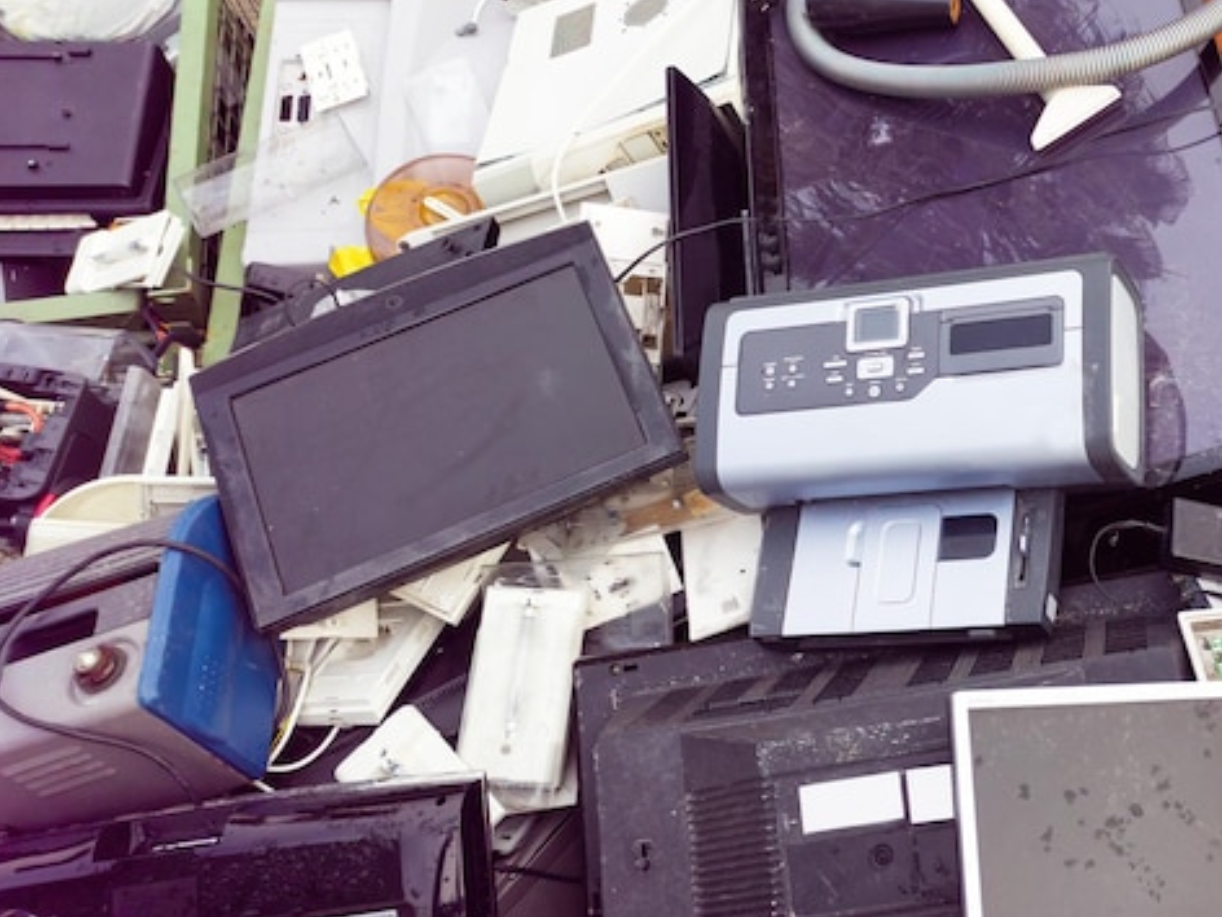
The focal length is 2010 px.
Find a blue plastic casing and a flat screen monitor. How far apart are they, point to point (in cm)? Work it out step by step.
Blue plastic casing: pixel (211, 651), depth ≈ 209.3 cm
Flat screen monitor: pixel (1070, 187), depth ≈ 213.7 cm
Offset in the image plane ≈ 102.5 cm
Depth offset = 213.7 - 209.3 = 4.4 cm
Distance = √(offset in the image plane² + depth offset²) = √(102.5² + 4.4²) = 102.6 cm
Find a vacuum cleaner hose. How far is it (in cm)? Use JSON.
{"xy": [992, 71], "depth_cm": 214.0}
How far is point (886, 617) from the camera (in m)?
1.971
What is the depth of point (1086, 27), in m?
2.175
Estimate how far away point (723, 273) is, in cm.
232.8
